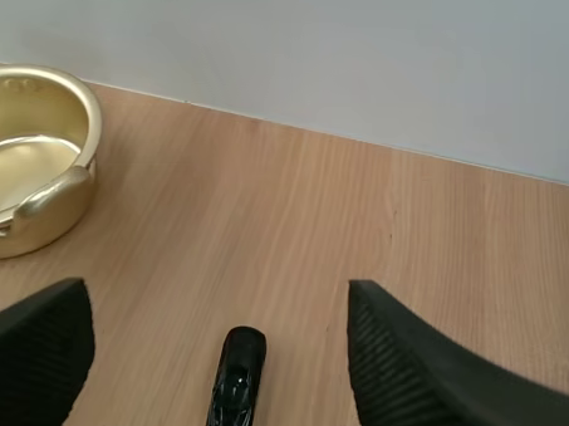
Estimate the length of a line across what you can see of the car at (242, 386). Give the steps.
Real size ≈ 2.7 cm
Opposite edges: (215, 381), (258, 389)
Size in the image = √((258 - 215)² + (389 - 381)²) = 44 px
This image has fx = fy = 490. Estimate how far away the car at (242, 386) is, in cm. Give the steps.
Depth = focal length × real size / size in the image = 490 × 2.7 / 44 = 30.1 cm
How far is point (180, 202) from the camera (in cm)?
40.4
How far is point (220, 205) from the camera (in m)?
0.403
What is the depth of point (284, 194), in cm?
41.3
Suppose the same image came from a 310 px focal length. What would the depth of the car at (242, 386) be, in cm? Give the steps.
Depth = focal length × real size / size in the image = 310 × 2.7 / 44 = 19.0 cm
